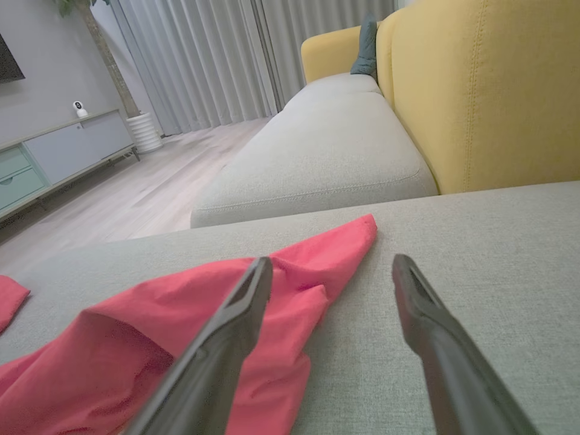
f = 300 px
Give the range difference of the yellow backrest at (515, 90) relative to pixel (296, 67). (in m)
roughly -3.13 metres
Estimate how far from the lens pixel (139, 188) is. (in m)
roughly 2.28 metres
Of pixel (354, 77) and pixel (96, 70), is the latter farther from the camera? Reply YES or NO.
YES
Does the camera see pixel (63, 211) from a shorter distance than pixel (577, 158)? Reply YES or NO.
NO
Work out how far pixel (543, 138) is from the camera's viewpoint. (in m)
roughly 0.43 metres
